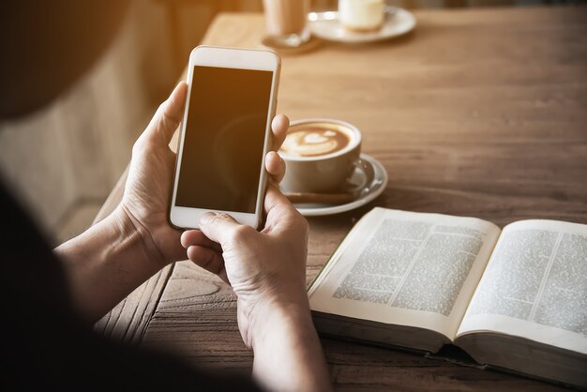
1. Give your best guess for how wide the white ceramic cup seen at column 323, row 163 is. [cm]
9.2 cm
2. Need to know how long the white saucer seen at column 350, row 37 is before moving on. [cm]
Roughly 15.6 cm.
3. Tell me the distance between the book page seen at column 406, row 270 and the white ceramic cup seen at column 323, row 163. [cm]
Around 18.4 cm, point to point.
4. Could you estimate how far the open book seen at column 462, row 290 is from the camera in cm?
I'd estimate 92.7 cm.
